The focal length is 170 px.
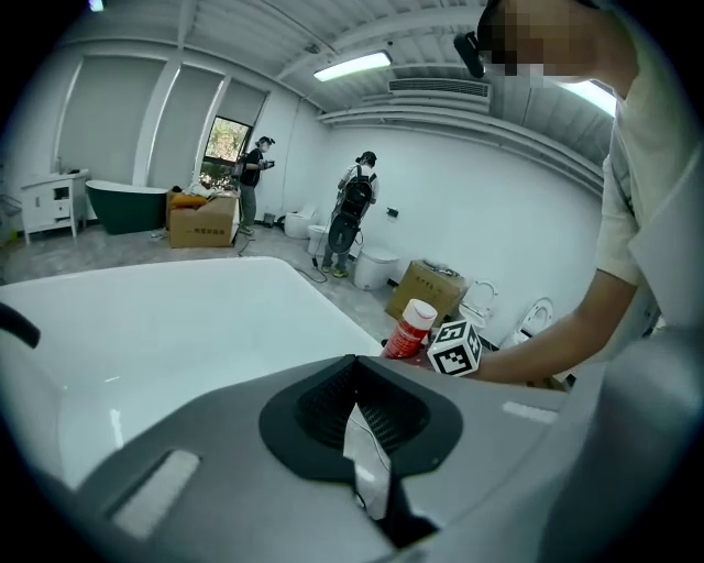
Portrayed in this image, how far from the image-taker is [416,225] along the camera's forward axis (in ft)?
6.831

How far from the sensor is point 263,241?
7.358 feet

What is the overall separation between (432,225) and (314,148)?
2.646 metres

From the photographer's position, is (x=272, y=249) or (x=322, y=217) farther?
(x=322, y=217)

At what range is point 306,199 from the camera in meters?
3.149

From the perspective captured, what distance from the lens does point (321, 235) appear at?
2.271 m

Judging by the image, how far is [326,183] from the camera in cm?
285.4

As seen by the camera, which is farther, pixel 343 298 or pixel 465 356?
pixel 343 298

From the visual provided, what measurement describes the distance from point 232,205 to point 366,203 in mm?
1467

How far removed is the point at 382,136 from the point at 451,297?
2548 mm

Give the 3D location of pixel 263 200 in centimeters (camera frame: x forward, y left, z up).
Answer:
(263.4, 161.8, 148.0)

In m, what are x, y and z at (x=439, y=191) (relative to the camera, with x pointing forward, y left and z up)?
(1.819, -1.100, 1.145)

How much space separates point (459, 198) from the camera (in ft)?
5.573

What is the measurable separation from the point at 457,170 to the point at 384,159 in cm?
106.5

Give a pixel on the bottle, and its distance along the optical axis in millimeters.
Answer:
[410,330], 289 millimeters

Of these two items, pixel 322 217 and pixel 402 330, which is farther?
pixel 322 217

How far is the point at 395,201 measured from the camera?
218.5 cm

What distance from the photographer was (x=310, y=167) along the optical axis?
2.827 metres
